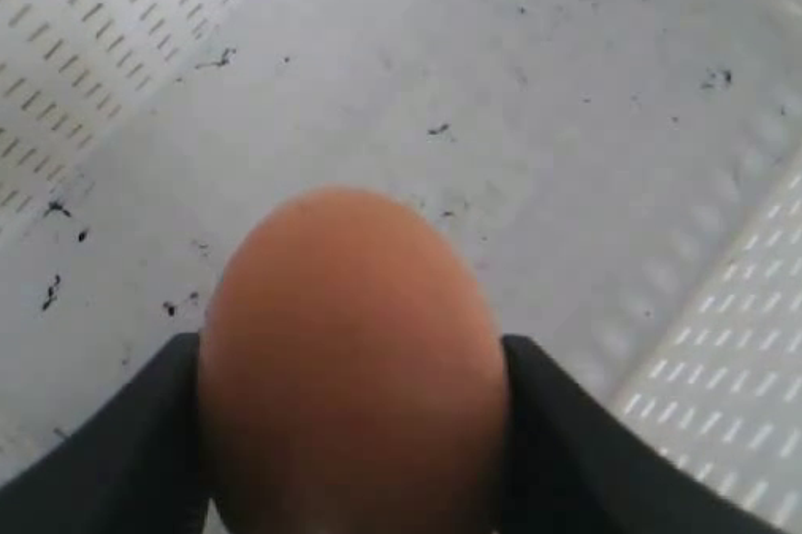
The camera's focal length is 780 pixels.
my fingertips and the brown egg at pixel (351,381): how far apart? 3 cm.
